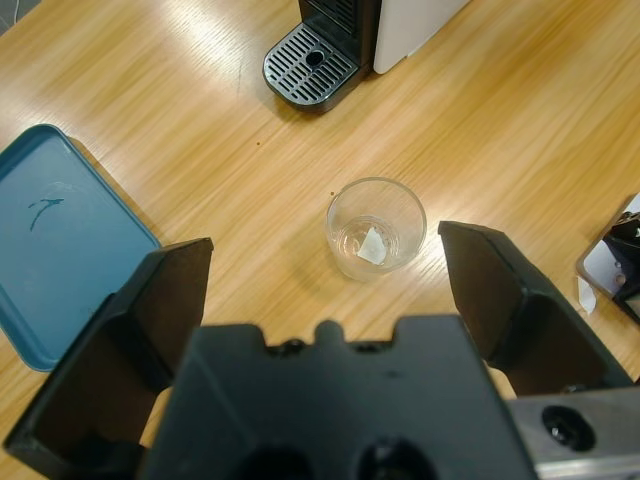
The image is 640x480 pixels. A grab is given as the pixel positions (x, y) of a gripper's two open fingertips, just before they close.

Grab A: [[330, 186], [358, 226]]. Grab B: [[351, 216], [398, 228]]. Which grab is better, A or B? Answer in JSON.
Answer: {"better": "A", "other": "too_narrow"}

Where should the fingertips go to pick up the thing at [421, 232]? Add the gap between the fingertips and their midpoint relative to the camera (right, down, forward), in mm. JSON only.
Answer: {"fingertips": [[325, 209], [425, 250]], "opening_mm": 90, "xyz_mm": [40, -25, 248]}

